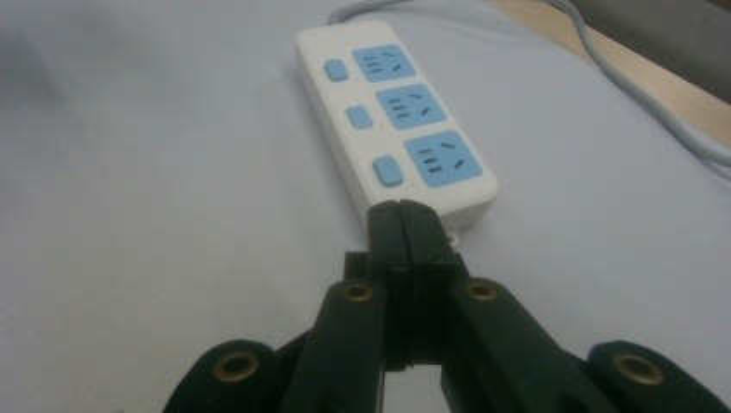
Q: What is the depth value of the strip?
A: around 21.9 centimetres
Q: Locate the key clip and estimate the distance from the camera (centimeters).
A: This photo doesn't show any key clip.
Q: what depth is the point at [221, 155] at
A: around 23.0 centimetres
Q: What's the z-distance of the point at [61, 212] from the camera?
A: around 20.1 centimetres
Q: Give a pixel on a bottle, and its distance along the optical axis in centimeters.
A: There isn't a bottle in this view.
